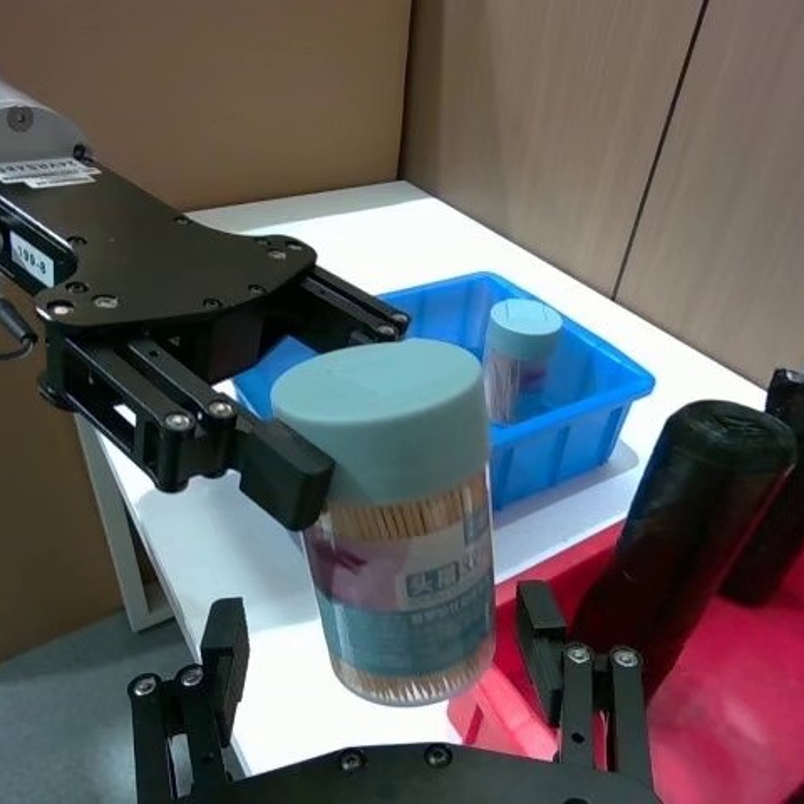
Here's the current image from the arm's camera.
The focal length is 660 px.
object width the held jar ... 43 millimetres
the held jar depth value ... 139 millimetres
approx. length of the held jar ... 90 millimetres
